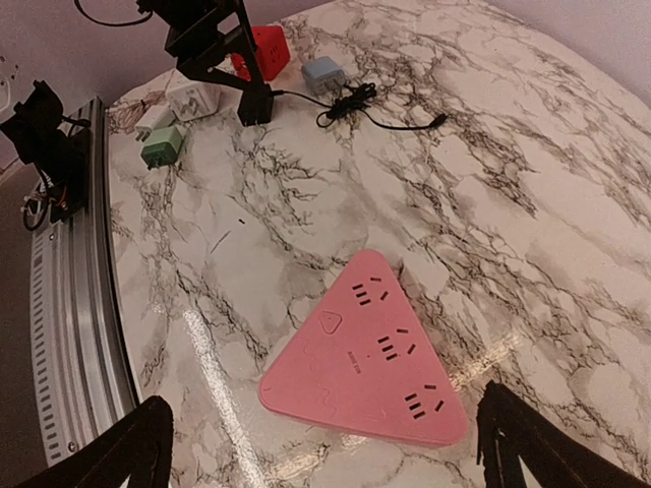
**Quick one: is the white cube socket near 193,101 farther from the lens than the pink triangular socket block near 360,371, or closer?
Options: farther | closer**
farther

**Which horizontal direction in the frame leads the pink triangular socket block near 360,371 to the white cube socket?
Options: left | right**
left

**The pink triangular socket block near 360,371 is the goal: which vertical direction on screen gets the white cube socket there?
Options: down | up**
down

